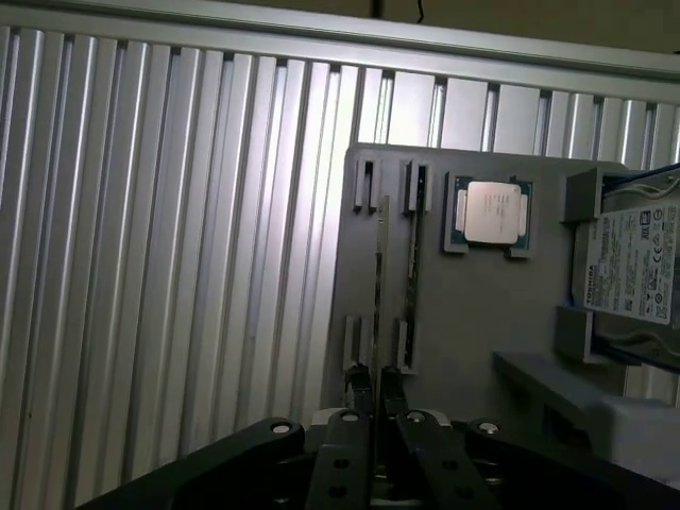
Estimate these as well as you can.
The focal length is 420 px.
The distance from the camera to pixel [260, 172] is 309 millimetres.
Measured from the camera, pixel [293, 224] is 308 millimetres away.
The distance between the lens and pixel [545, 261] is 296 millimetres.
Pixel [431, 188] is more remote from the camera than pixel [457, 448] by 181 millimetres.
